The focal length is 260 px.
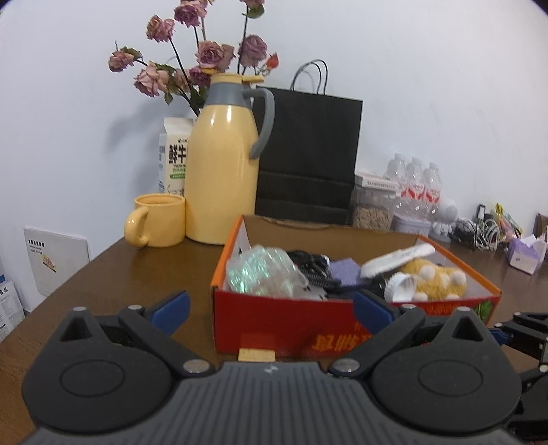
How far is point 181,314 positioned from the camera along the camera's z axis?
0.392 ft

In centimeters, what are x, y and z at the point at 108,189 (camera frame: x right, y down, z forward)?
(-51.4, -12.3, 68.1)

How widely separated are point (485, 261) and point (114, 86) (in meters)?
1.199

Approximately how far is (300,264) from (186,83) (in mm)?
482

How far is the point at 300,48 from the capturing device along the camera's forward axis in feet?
1.867

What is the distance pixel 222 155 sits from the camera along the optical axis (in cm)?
41.2

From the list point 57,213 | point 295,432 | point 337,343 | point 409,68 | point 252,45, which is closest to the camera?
point 295,432

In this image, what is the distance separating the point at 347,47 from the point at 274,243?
59.0cm

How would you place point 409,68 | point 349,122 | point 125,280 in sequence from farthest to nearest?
point 409,68, point 349,122, point 125,280

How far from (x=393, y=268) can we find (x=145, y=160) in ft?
2.243

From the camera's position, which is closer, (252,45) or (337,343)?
(337,343)

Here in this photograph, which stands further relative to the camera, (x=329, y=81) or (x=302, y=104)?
(x=329, y=81)

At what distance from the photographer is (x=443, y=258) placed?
1.104 feet

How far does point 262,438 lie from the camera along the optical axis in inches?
1.43

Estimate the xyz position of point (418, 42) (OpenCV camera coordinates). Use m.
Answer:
(0.457, -0.584, 0.540)

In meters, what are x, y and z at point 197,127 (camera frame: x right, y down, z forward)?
(-0.132, -0.178, 0.414)

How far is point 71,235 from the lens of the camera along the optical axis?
0.724 meters

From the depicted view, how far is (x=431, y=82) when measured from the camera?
22.87 inches

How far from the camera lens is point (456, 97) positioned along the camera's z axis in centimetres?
58.9

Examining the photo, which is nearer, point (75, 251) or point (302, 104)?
point (302, 104)

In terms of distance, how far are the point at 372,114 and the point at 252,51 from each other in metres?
0.383

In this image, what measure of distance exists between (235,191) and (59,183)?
2.426ft

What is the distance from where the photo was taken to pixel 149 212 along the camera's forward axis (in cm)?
38.7
